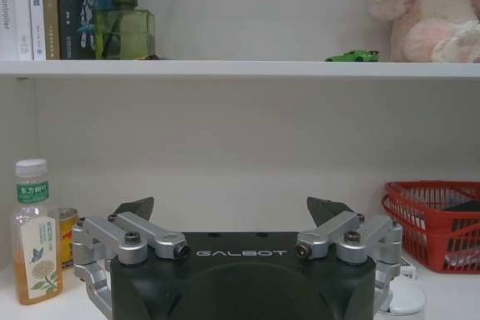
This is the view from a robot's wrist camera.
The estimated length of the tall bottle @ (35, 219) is 20.8 cm.
